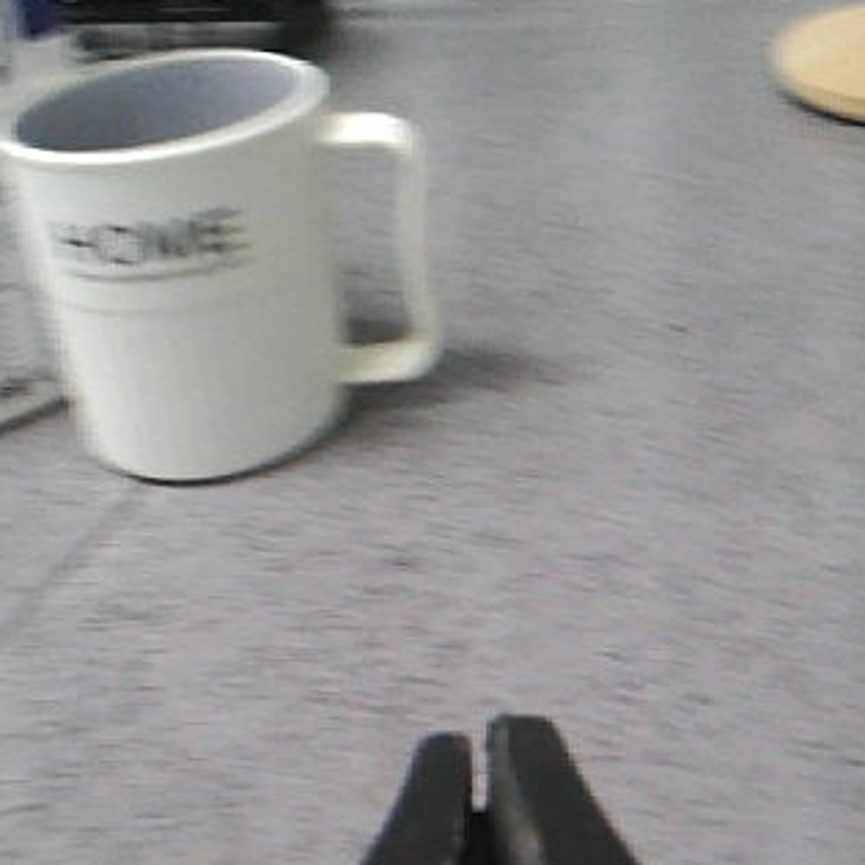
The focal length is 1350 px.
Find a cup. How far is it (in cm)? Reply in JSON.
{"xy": [163, 174], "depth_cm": 32.0}
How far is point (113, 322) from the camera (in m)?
0.346
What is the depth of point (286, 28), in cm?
69.4
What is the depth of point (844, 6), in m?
0.680
